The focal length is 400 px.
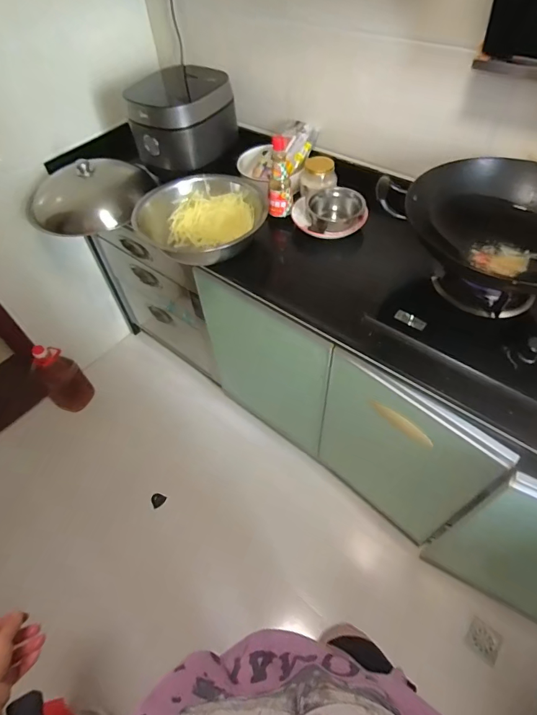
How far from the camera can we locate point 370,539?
1.315 m

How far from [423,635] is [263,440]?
783 mm

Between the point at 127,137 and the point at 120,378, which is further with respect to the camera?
the point at 120,378

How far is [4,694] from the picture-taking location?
0.495 m

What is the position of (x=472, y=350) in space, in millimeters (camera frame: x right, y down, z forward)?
(559, -18, 1087)

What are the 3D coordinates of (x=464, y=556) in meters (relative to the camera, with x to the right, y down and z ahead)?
(0.632, 0.642, 1.276)

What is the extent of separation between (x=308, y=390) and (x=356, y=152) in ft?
2.580

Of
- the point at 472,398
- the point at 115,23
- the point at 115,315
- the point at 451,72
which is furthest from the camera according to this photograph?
the point at 115,315

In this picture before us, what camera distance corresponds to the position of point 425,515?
1.253 m

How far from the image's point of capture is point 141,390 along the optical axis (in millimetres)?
1773

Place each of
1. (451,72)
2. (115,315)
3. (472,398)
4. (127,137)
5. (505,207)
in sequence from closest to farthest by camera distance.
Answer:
(472,398), (505,207), (451,72), (127,137), (115,315)

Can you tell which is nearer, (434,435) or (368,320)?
(368,320)

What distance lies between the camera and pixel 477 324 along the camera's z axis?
1.077 meters

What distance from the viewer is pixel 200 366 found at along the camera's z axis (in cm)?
165.0

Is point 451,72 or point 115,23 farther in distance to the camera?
point 115,23

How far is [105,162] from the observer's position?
3.852 ft

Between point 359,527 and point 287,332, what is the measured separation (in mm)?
699

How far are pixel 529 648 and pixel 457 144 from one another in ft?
4.847

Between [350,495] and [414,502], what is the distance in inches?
8.14

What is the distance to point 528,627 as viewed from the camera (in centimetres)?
117.7

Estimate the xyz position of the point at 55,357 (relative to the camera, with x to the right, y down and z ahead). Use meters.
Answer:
(-0.817, 0.001, 1.520)

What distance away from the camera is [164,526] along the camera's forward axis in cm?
139.5

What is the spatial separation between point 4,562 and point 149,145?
1486mm
